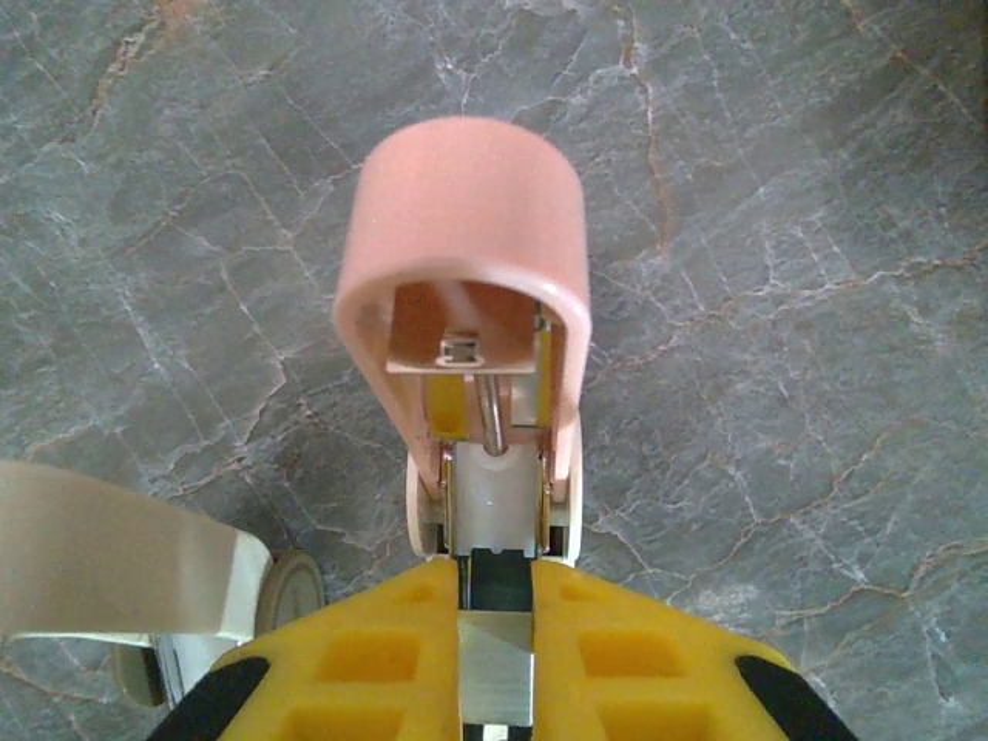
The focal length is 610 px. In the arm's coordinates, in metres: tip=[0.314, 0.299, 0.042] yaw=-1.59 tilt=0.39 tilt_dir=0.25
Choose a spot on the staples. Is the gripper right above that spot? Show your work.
Staples: pixel (496, 680)
Spot straight below the gripper: (502, 592)
Error right in the image: about -0.001 m
Error up in the image: about -0.014 m
Image right, in the arm's axes = (cos(yaw), sin(yaw)) = (cos(-1.59), sin(-1.59)) = (-0.019, -1.000)
Image up, in the arm's axes = (-sin(yaw), cos(yaw)) = (1.000, -0.019)
Move = error right * image right + error up * image up = -0.001 * (-0.019, -1.000) + (-0.014) * (1.000, -0.019) = (-0.014, 0.001) m
Goal = tip + move = (0.314, 0.299) + (-0.014, 0.001) = (0.300, 0.300) m
Length of the move = sqrt((-0.014)^2 + 0.001^2) = 0.014 m
Lined up (within 0.02 m)? 0.014 < 0.02, so yes
